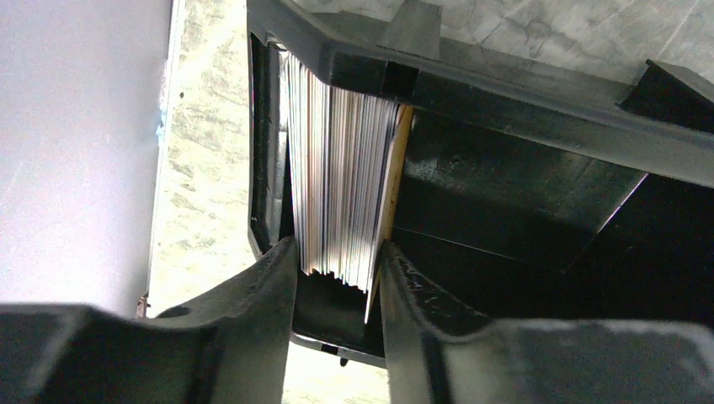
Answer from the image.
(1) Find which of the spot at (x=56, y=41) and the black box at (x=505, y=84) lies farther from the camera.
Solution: Farther: the spot at (x=56, y=41)
